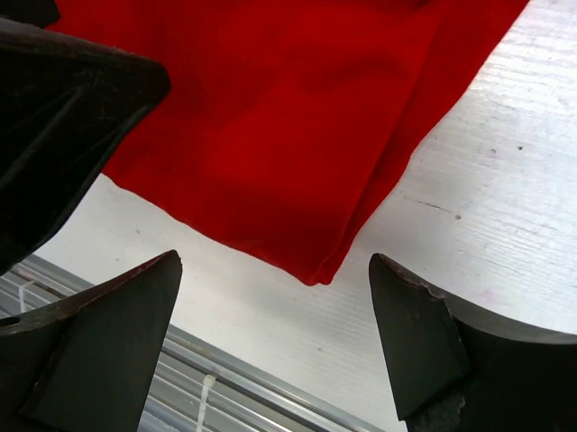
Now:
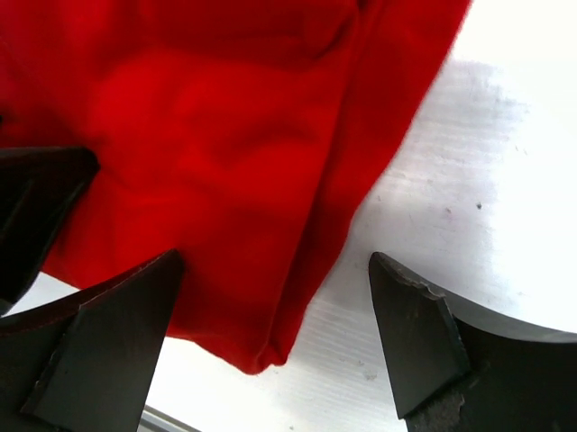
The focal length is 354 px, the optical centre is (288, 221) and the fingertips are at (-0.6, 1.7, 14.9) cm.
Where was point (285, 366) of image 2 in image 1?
[328, 286]
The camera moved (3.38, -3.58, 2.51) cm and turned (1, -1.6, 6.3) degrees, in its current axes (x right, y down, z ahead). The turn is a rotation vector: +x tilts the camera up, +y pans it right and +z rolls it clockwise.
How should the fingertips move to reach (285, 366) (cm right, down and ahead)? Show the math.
Same point in image 1: (328, 286)
Lens distortion: small
Corrected for the turn = (328, 286) rotated by (-1, 1.6, -6.3) degrees = (345, 287)
Disparity in y = 287 - 366 = -79 px
Pixels from centre = 287 - 221 = 66 px
Depth = (focal length * move down - pixels from centre * move ahead) / disparity = (354 * (-3.58) - 66 * 2.51) / (-79) = (-1267.32 - 165.66) / (-79) = -1432.98 / (-79) = 18.1 cm
Right of the camera = (x - centre x) * depth / focal length = (285 - 288) * 18.1 / 354 = -0.2 cm
Down from the camera = (y - centre y) * depth / focal length = (366 - 221) * 18.1 / 354 = 7.4 cm
Offset = (right, down, depth) - fingertips = (-0.2, 7.4, 18.1) - (-0.6, 1.7, 14.9) = (0.4, 5.7, 3.2) cm
Is that point where the fingertips would close? no
